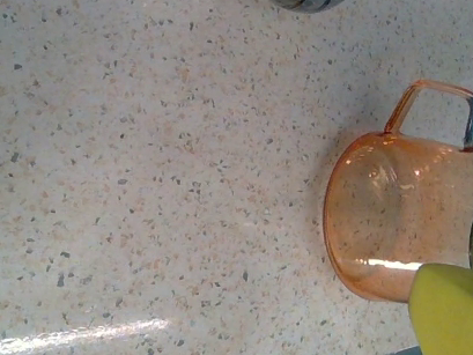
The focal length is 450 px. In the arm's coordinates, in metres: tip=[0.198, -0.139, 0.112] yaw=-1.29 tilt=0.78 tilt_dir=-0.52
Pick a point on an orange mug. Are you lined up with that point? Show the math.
Orange mug: at (394, 214)
Going straight down, the gripper lands at: (36, 215)
Offset right in the image ≈ 0.185 m
Offset up in the image ≈ -0.011 m
Image right, in the arm's axes = (cos(yaw), sin(yaw)) = (cos(-1.29), sin(-1.29)) = (0.277, -0.961)
Image up, in the arm's axes = (-sin(yaw), cos(yaw)) = (0.961, 0.277)
Move = offset right × image right + offset up × image up = 0.185 × (0.277, -0.961) + (-0.011) × (0.961, 0.277) = (0.041, -0.181) m
Goal = tip + move = (0.198, -0.139) + (0.041, -0.181) = (0.239, -0.320) m
Distance to move = √(0.041² + (-0.181)²) = 0.186 m
Lined up (within 0.02 m)? 0.186 ≥ 0.02, so no
